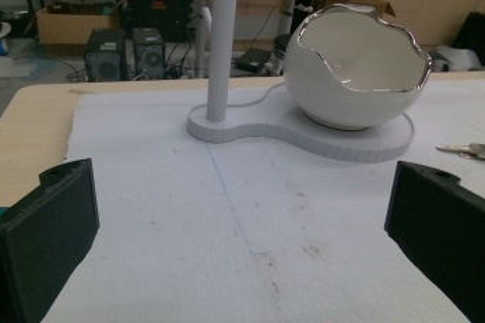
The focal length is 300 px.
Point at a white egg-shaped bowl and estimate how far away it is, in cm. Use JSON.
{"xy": [358, 65], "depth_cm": 34.3}
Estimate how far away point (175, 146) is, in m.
0.301
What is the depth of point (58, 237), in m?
0.070
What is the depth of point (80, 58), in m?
2.312
